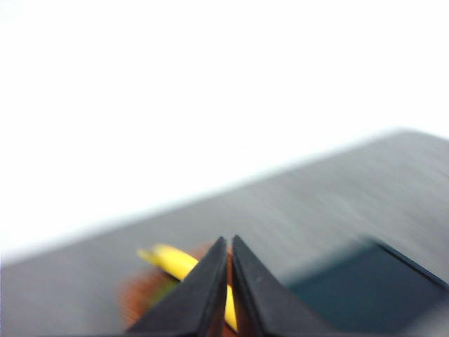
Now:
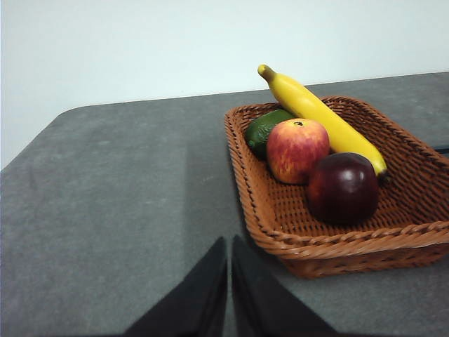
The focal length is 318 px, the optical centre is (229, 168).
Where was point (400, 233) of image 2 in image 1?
out of view
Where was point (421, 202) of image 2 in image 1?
out of view
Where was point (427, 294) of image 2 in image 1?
out of view
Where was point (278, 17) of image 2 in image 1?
[140, 150]
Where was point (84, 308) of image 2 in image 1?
out of view
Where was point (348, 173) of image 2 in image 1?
out of view
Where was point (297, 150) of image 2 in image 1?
out of view
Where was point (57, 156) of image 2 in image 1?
out of view
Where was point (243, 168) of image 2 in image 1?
out of view
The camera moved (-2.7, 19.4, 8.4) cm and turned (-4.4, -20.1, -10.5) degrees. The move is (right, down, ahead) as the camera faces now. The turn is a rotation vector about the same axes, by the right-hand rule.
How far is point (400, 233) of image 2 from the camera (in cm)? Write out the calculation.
Same point in image 1: out of view, so can't triangulate
Depth by eye ≈ 21.6 cm
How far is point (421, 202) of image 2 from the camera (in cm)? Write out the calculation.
Same point in image 1: out of view, so can't triangulate
Depth by eye ≈ 29.9 cm
